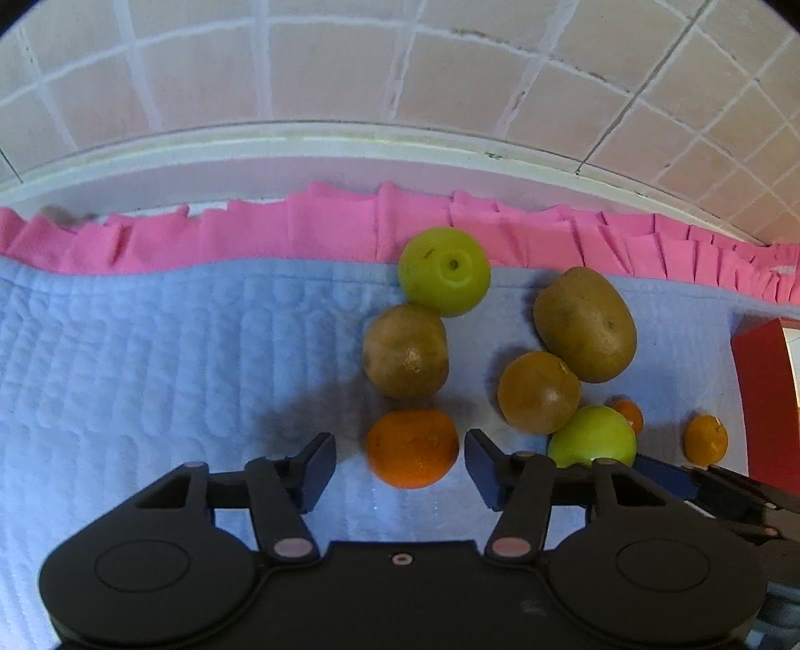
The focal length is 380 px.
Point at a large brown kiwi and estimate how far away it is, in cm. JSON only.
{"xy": [585, 323], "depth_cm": 17.6}
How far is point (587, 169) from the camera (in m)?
0.230
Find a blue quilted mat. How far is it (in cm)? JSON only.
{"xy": [150, 360], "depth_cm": 14.4}
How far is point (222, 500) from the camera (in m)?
0.085
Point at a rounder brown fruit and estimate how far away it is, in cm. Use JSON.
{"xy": [538, 391], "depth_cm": 16.7}
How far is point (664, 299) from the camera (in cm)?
23.9
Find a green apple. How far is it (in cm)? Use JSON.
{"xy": [444, 269], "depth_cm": 16.4}
